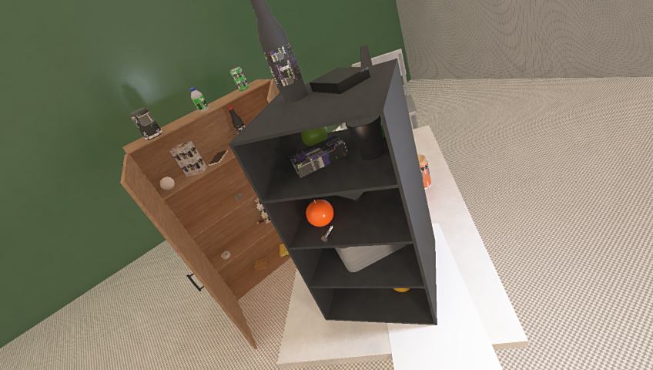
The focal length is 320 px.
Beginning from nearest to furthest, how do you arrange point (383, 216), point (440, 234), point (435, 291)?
point (383, 216) → point (435, 291) → point (440, 234)

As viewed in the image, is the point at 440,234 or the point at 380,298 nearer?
the point at 380,298

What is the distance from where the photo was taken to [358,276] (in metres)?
0.812

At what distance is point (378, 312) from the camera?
0.874 metres

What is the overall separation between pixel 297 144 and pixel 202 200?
130.3 centimetres

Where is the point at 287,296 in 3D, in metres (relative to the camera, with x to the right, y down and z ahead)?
(-0.240, 0.686, 1.954)

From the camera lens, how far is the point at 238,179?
207.1 cm

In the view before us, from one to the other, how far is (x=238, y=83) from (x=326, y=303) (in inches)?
54.24

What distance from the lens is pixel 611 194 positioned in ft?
5.844

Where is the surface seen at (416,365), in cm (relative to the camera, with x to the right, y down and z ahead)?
(20.9, 42.0, 73.7)

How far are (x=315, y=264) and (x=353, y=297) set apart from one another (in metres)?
0.168

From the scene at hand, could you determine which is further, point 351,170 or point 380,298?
point 380,298

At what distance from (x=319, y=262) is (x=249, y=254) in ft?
4.885

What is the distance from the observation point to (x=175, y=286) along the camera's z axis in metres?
2.401

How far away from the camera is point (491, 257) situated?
1.707m

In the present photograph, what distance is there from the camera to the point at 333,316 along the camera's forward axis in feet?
2.991

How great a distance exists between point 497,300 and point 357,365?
90.9cm

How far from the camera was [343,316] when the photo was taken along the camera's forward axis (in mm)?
900

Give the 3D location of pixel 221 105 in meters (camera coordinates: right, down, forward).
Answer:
(-0.563, -0.427, 1.697)

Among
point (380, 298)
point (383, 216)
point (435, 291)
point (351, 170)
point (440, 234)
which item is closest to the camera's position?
point (351, 170)

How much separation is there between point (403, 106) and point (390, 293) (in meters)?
0.524

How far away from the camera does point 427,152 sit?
4.854ft

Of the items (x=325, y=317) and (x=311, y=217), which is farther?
(x=325, y=317)
